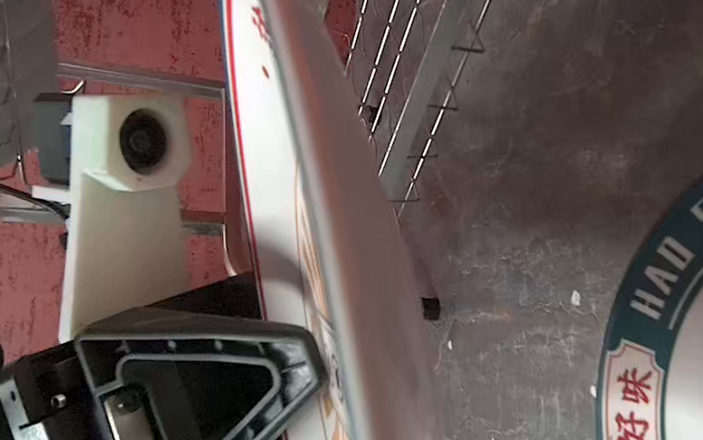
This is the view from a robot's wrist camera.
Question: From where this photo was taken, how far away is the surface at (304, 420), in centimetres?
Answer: approximately 18.4cm

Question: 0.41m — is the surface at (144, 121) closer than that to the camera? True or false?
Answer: true

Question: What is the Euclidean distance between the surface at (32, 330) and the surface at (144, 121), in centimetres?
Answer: approximately 57.0cm

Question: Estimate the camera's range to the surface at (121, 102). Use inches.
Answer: approximately 8.6in

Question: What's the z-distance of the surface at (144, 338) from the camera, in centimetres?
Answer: approximately 18.6cm

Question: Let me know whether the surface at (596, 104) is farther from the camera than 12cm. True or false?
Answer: true

